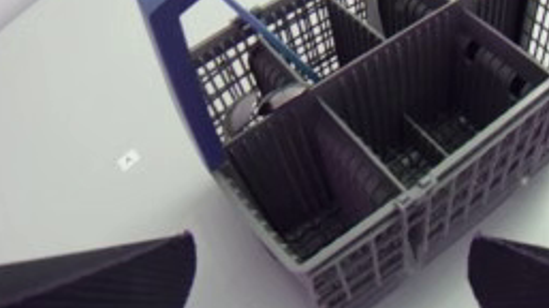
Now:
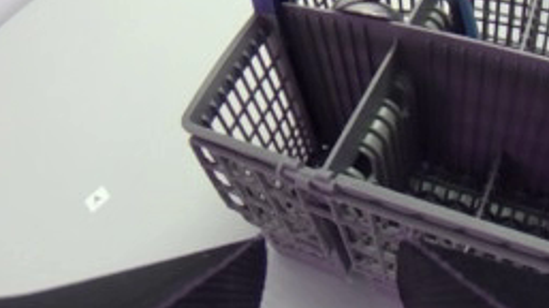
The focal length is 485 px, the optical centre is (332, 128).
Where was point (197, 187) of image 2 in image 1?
hidden
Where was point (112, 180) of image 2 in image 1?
[138, 145]
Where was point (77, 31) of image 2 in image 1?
[103, 13]
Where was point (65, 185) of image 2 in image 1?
[95, 149]
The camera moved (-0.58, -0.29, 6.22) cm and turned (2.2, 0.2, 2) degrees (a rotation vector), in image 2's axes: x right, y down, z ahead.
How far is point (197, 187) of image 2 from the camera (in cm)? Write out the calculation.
Same point in image 1: hidden, so can't triangulate
Estimated depth ~ 30.5 cm
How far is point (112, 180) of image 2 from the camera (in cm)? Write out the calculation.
Same point in image 1: (138, 145)
Lens distortion: too large to triangulate
Estimated depth ~ 32.0 cm
